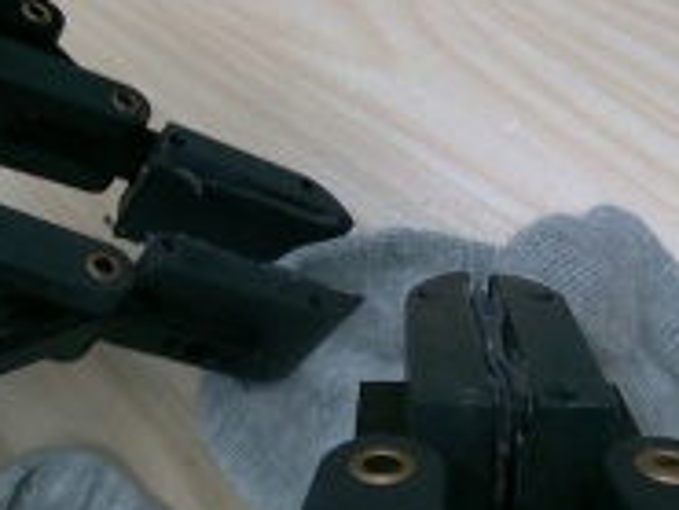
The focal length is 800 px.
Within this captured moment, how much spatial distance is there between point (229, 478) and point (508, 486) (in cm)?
8.6

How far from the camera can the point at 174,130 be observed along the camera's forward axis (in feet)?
0.46

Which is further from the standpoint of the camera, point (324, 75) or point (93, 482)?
point (324, 75)

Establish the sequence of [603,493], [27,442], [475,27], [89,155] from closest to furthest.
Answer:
[603,493] → [89,155] → [27,442] → [475,27]

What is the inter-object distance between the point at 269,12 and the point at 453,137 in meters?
0.07

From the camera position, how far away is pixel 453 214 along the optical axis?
187 millimetres

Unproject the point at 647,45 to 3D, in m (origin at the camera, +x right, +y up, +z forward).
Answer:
(0.081, 0.055, 0.204)

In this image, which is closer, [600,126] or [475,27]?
[600,126]

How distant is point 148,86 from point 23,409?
0.10 metres

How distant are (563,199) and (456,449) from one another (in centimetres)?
11.8

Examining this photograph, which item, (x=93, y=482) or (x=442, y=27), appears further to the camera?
(x=442, y=27)

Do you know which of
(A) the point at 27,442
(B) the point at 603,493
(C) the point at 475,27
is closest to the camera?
(B) the point at 603,493

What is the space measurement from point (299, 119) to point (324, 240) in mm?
57

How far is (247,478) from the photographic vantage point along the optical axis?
0.15 metres

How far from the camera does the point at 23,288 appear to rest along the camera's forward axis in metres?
0.12

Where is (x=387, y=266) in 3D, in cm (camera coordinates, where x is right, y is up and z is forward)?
(1.0, -0.2, 16.6)

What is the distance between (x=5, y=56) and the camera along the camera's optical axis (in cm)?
12.5

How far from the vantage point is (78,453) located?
0.17 metres

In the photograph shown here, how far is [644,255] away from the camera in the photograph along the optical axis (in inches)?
6.06

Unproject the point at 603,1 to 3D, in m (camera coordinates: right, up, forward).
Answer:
(0.073, 0.069, 0.216)

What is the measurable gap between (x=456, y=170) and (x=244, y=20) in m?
0.09

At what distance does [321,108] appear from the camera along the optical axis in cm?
21.3

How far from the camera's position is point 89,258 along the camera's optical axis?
0.10 metres
